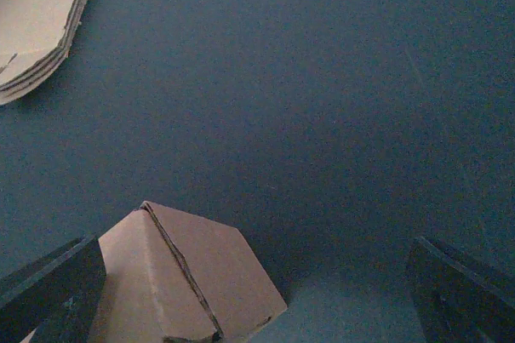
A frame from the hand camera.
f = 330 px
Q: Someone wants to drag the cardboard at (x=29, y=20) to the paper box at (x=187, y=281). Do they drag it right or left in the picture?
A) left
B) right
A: B
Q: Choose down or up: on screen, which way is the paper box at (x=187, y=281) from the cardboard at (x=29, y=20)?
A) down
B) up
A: A
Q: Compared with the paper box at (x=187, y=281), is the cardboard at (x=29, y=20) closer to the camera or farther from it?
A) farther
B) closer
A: A
